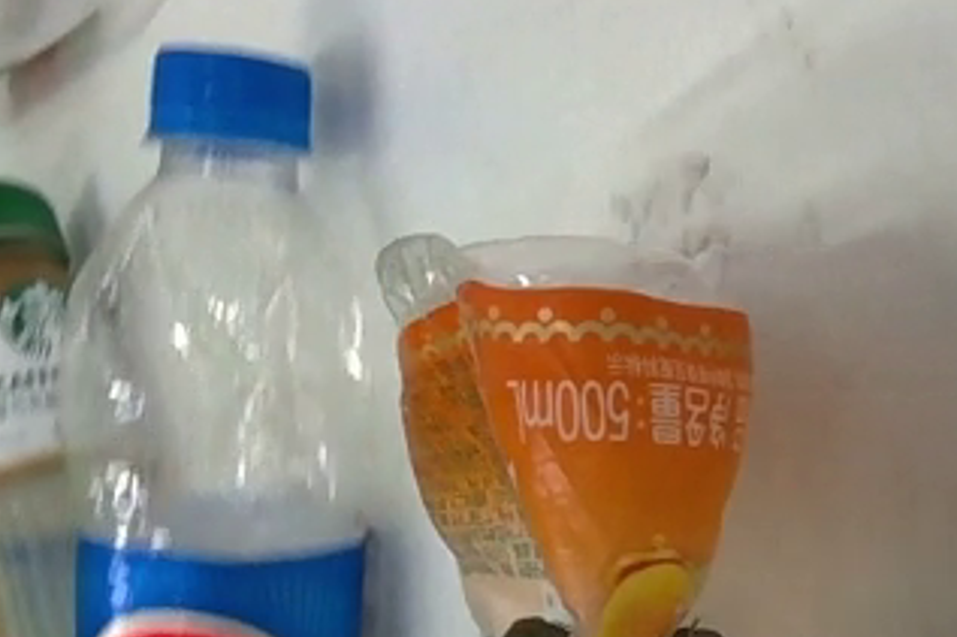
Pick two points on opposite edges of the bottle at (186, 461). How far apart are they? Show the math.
Actual size ~ 5.7 cm
Edges: (67, 461), (357, 461)
Size in the image = 357 - 67 = 290 px
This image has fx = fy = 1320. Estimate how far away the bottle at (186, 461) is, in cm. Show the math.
Distance from the camera = focal length * actual size / size in the image = 1320 * 5.7 / 290 = 25.9 cm
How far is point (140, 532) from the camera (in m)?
0.245
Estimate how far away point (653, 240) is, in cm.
19.9
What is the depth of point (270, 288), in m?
0.250
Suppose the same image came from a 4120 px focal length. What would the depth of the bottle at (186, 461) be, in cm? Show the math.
Distance from the camera = focal length * actual size / size in the image = 4120 * 5.7 / 290 = 81.0 cm
